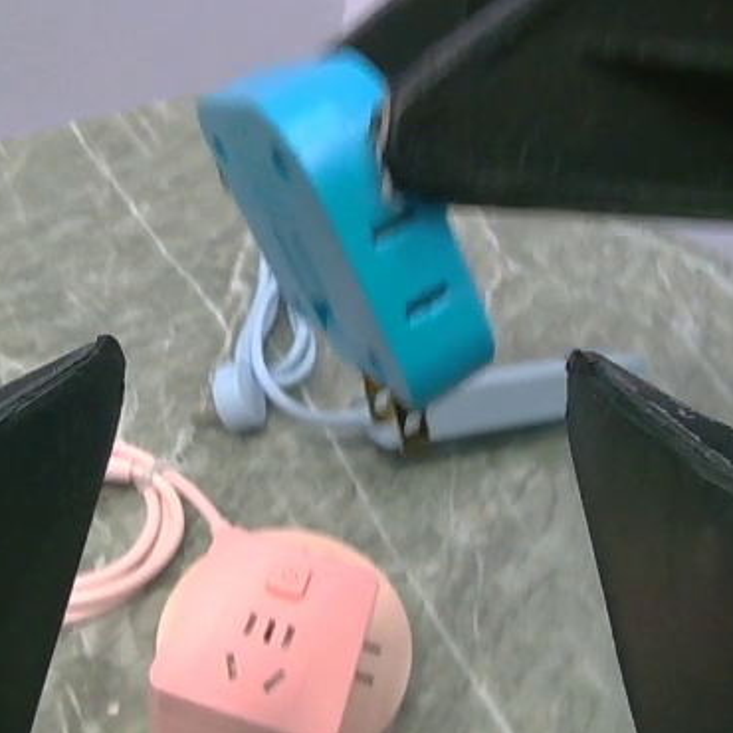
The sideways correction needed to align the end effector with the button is 0.022 m to the left.
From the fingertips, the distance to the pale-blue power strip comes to 0.047 m.
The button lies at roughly 0.256 m from the camera.
